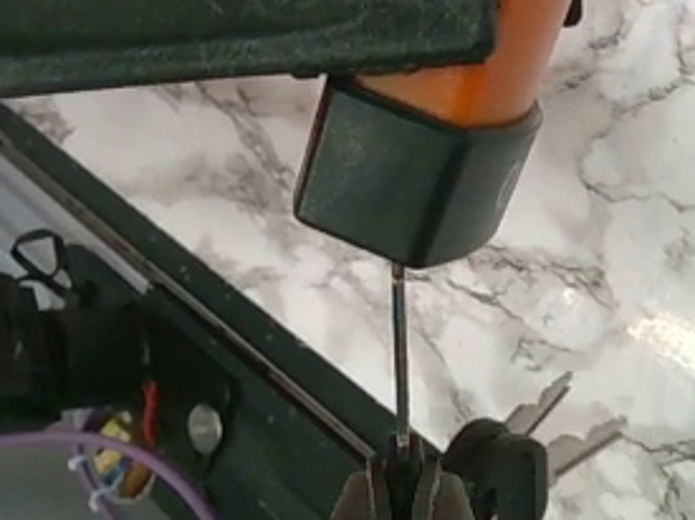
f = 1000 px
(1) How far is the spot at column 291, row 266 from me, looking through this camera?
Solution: about 0.554 metres
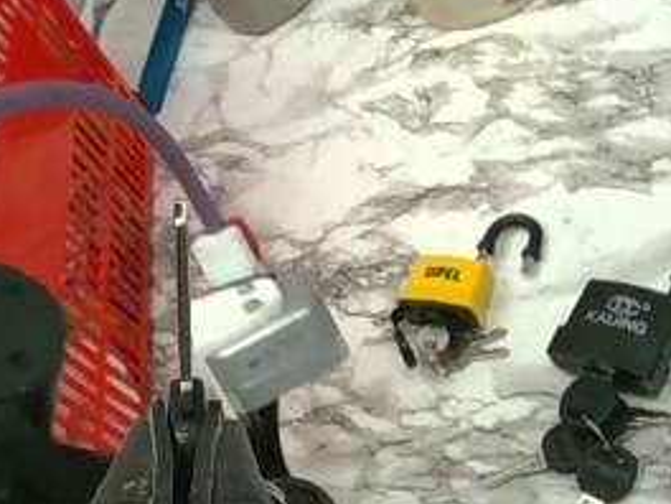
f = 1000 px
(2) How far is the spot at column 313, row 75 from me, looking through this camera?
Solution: about 0.779 metres
